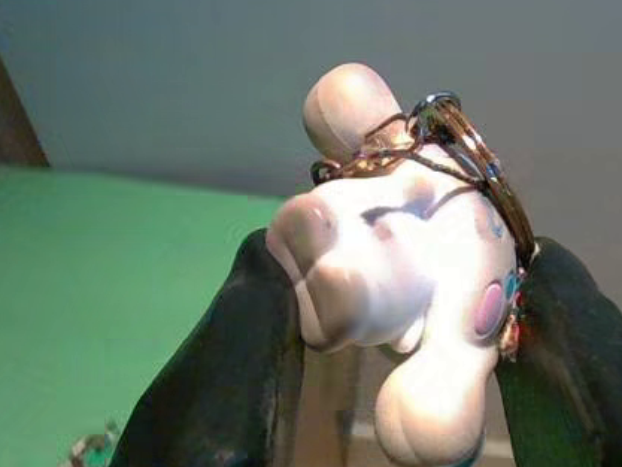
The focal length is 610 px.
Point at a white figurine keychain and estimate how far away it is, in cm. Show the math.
Pixel: (407, 249)
Edges: (268, 236), (513, 308)
Apparent size = √((513 − 268)² + (308 − 236)²) = 255 px
Real size ≈ 3.6 cm
Depth = focal length × real size / apparent size = 610 × 3.6 / 255 = 8.6 cm
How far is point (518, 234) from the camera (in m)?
0.09
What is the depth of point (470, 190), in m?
0.09
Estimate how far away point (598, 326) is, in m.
0.07
